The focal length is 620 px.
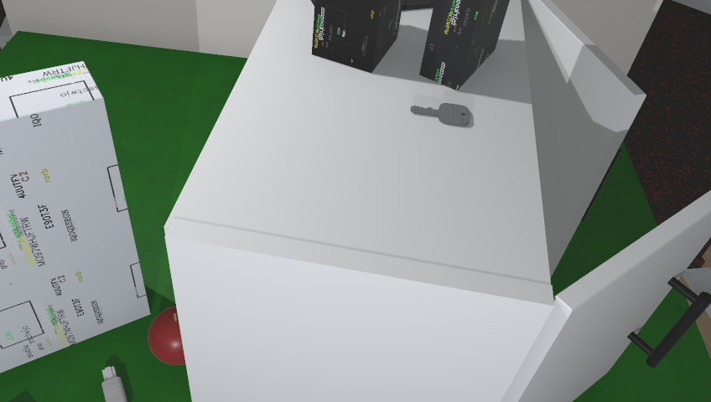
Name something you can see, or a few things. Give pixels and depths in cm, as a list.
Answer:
- plug [112, 386]: 60.7 cm
- key [446, 114]: 50.5 cm

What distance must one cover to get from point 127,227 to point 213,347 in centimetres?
17.6

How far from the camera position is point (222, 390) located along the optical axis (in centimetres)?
51.7

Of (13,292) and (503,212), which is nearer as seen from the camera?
(503,212)

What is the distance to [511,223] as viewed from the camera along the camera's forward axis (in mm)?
429

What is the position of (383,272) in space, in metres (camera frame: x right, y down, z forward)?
(0.017, 0.044, 0.386)

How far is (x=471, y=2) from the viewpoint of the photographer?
0.483m

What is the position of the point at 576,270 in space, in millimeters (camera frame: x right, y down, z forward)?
(283, 89, 799)

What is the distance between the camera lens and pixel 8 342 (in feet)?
1.965

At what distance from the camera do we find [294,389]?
499 mm

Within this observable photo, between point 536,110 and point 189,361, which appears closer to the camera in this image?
point 189,361

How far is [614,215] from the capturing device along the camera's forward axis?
87.9 centimetres

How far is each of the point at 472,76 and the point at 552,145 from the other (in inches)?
7.23

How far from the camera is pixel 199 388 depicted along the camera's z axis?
52.0cm

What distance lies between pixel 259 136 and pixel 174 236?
0.113 meters

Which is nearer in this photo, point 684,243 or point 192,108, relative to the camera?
point 684,243

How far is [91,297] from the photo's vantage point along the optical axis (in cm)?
61.9

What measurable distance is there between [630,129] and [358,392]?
2.179 meters
